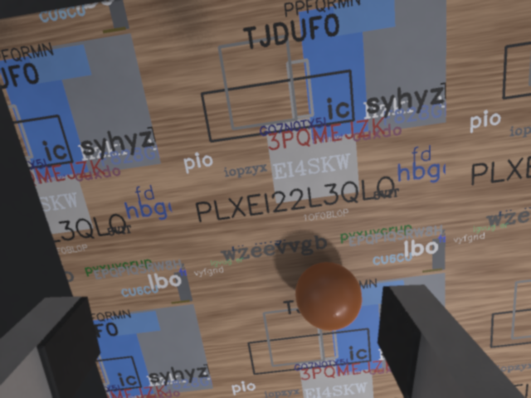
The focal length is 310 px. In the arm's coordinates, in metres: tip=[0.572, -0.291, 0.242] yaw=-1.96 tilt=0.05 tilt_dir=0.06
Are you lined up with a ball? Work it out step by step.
Ball: pixel (328, 296)
Where the gripper would land: (255, 196)
Error right in the picture ≈ 0.057 m
Error up in the picture ≈ -0.068 m
Picture right, in the arm's axes = (cos(yaw), sin(yaw)) = (cos(-1.96), sin(-1.96)) = (-0.379, -0.925)
Picture up, in the arm's axes = (-sin(yaw), cos(yaw)) = (0.925, -0.379)
Move = error right * picture right + error up * picture up = 0.057 * (-0.379, -0.925) + (-0.068) * (0.925, -0.379) = (-0.085, -0.027) m
New position = tip + move = (0.572, -0.291) + (-0.085, -0.027) = (0.487, -0.318) m
Distance to move = sqrt((-0.085)^2 + (-0.027)^2) = 0.089 m
Lined up (within 0.02 m)? 0.089 >= 0.02, so no
